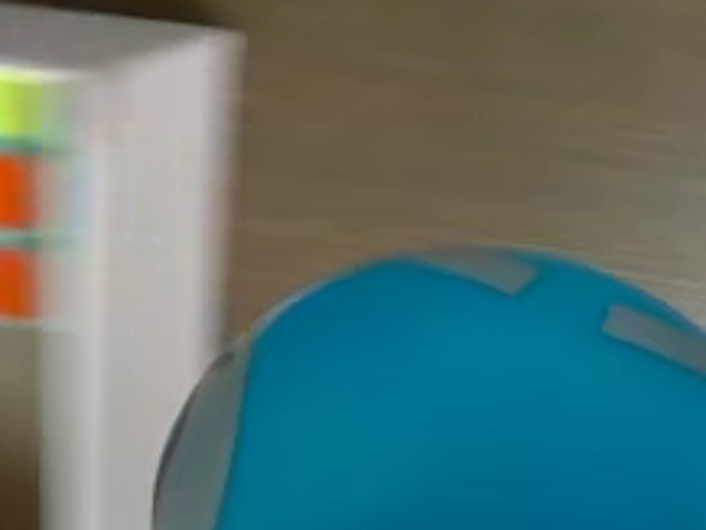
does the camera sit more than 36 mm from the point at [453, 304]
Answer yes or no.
Yes

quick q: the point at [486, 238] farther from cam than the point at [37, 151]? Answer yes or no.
Yes

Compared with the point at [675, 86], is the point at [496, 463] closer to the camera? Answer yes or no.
Yes

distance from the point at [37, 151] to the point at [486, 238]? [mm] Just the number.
111

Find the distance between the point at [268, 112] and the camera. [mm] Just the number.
265

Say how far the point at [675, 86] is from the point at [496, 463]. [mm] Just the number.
203

